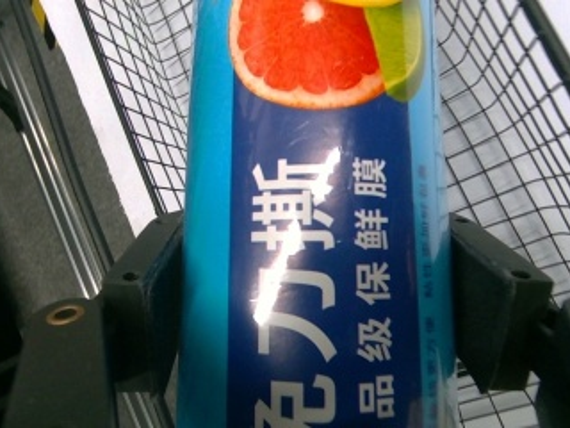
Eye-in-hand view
Which one is closer up, the surface at <401, 323> or the surface at <132, 49>?
=> The surface at <401, 323>.
Which one is closer up, the surface at <296, 139> or the surface at <6, 164>?
=> The surface at <296, 139>.
What is the Euclidean distance between the surface at <296, 139> and the surface at <132, 49>?
=> About 226 millimetres.
Measure the surface at <401, 323> to the surface at <6, 164>, straight line.
=> About 1588 millimetres.
The surface at <396, 54> to the surface at <373, 321>, how far?
=> About 48 millimetres.
How far into the scene is the surface at <387, 211>, counting from the camera?
=> About 69 millimetres.
please estimate depth for the surface at <373, 321>
=> About 66 millimetres.
What's the depth of the surface at <396, 54> in this frame?
=> About 72 millimetres.
